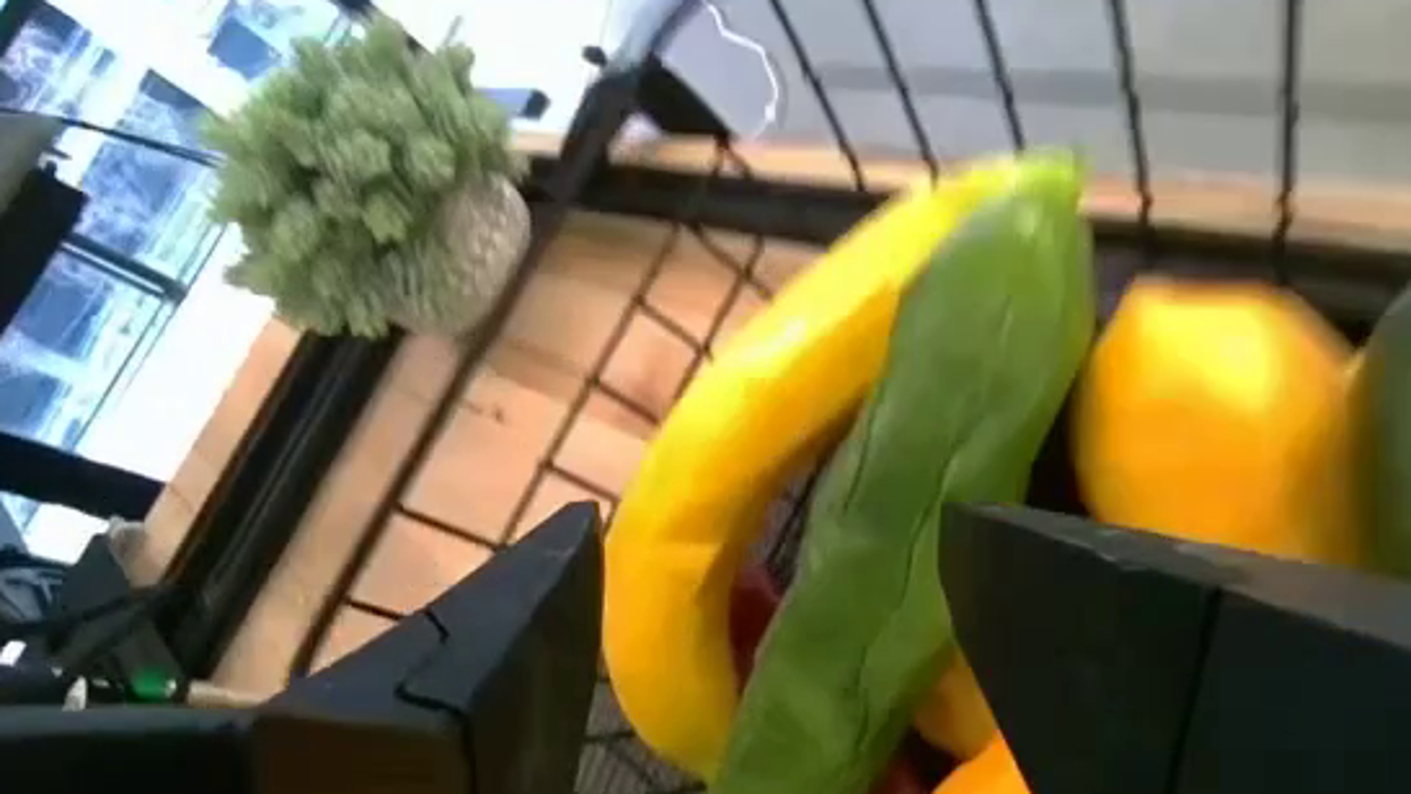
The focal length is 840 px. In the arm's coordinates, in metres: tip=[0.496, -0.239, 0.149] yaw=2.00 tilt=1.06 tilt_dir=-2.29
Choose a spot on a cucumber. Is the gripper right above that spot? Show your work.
Cucumber: pixel (916, 482)
Going straight down, the gripper lands at: (1088, 718)
Gap right in the image ≈ 0.002 m
Gap up in the image ≈ 0.024 m
Image right, in the arm's axes = (cos(yaw), sin(yaw)) = (cos(2.00), sin(2.00)) = (-0.416, 0.909)
Image up, in the arm's axes = (-sin(yaw), cos(yaw)) = (-0.909, -0.416)
Move = gap right × image right + gap up × image up = 0.002 × (-0.416, 0.909) + 0.024 × (-0.909, -0.416) = (-0.023, -0.008) m
Goal = tip + move = (0.496, -0.239) + (-0.023, -0.008) = (0.473, -0.247) m
Length of the move = √((-0.023)² + (-0.008)²) = 0.024 m
Lined up (within 0.02 m)? 0.024 ≥ 0.02, so no
